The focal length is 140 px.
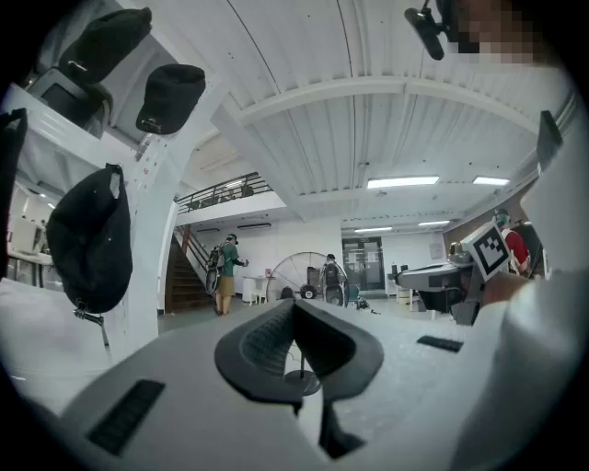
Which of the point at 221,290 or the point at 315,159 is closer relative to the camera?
the point at 315,159

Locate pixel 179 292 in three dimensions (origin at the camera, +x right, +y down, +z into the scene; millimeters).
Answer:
(-2532, 1391, 2494)

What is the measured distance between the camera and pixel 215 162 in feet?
19.163

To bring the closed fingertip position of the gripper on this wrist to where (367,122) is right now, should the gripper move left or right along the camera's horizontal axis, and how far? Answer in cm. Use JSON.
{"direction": "right", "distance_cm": 89.6}

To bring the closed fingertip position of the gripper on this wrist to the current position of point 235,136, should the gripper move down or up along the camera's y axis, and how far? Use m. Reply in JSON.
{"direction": "up", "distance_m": 1.105}

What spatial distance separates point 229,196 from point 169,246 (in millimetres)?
2553

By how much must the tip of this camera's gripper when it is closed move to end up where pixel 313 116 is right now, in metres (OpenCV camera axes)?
(0.239, -1.365, 1.181)

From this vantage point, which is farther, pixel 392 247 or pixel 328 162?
pixel 392 247

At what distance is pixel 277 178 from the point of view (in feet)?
6.873

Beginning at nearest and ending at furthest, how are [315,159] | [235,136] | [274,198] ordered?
1. [235,136]
2. [315,159]
3. [274,198]

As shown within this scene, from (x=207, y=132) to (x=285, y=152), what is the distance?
15.892 ft

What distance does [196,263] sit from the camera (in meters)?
4.155

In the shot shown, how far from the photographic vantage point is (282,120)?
53.05 inches

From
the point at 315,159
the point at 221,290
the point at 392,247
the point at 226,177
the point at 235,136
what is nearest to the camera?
the point at 235,136

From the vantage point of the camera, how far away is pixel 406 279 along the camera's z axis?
0.167 meters

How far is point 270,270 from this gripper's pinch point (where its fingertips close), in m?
4.275

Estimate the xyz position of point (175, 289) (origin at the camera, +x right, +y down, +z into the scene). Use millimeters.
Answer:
(-2649, 1313, 2479)

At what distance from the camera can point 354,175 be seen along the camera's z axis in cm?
224.3

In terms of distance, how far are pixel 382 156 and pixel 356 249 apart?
4.417 meters

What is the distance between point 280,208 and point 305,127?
195.3 cm

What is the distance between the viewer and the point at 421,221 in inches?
144.72

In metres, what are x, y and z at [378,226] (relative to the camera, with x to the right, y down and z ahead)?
(2.693, -0.161, 3.871)

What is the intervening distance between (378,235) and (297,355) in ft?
17.616

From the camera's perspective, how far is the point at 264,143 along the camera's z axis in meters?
1.673

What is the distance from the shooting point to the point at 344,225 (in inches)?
175.82

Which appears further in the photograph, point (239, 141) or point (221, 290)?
point (221, 290)

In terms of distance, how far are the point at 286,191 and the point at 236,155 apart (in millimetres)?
4753
